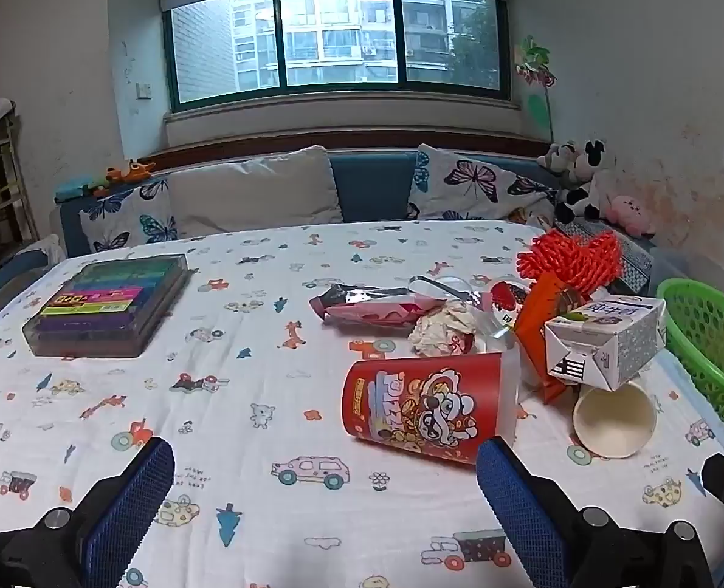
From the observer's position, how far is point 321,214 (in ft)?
4.225

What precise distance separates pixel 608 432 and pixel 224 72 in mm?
2364

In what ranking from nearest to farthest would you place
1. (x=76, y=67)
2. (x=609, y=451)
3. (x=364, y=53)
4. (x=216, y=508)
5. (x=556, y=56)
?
(x=216, y=508), (x=609, y=451), (x=76, y=67), (x=556, y=56), (x=364, y=53)

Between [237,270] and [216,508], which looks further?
[237,270]

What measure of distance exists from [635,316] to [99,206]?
1.622 metres

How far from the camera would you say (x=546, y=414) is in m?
0.280

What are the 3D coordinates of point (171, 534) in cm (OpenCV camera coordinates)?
(-12.0, 15.3, 18.1)

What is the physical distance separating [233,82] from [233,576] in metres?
2.330

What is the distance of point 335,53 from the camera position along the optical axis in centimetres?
186.9

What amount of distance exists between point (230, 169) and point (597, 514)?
135.0cm

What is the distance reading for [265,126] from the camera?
186.3 centimetres

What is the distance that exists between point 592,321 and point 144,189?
4.752ft

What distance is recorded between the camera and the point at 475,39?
185.9 centimetres

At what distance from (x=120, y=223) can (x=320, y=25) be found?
158.1 cm

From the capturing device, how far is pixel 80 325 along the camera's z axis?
342 millimetres

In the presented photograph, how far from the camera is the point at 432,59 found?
191.2 centimetres

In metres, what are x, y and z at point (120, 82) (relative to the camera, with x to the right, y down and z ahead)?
(-1.045, -1.013, 1.242)

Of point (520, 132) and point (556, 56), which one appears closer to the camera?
point (556, 56)

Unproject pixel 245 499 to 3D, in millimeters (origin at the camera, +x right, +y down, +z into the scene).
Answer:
(-76, 136, 213)

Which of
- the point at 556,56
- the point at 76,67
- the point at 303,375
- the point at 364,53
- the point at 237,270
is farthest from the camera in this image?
the point at 364,53

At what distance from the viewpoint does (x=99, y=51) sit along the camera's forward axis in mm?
1090

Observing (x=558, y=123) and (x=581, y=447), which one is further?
(x=558, y=123)

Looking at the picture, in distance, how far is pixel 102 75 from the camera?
114.9 cm
